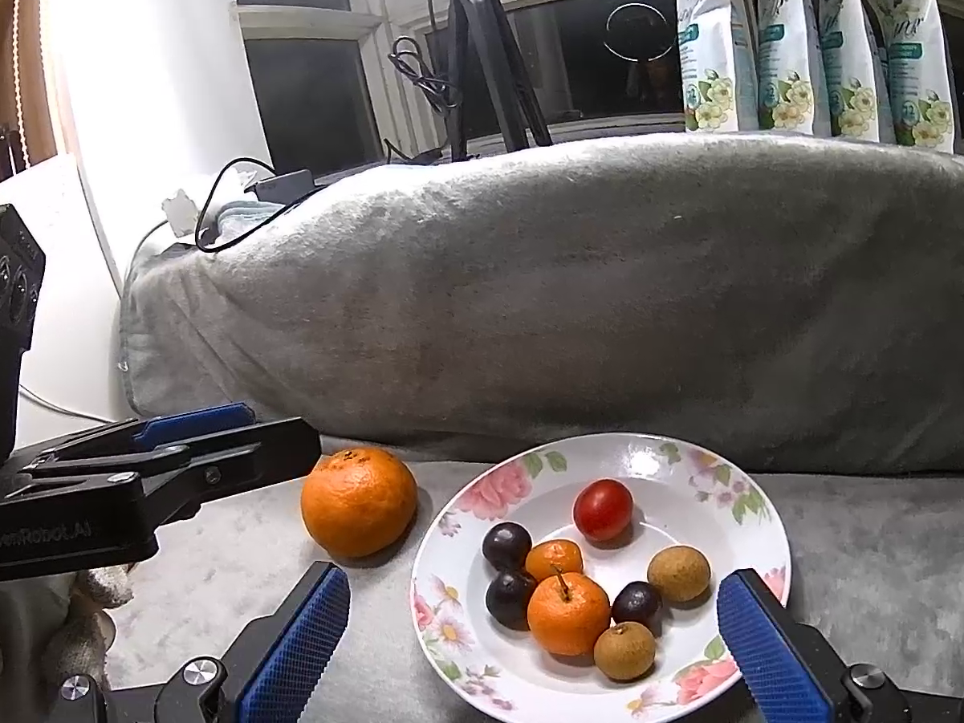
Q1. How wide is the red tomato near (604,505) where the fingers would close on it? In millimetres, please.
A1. Approximately 32 mm.

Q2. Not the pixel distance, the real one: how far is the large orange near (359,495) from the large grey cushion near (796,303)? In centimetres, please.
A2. Roughly 25.7 cm.

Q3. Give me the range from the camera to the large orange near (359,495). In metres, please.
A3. About 0.266 m from the camera.

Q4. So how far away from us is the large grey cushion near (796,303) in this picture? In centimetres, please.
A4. Roughly 22.0 cm from the viewpoint.

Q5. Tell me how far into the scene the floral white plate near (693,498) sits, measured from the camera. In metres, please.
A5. I'd say 0.253 m.

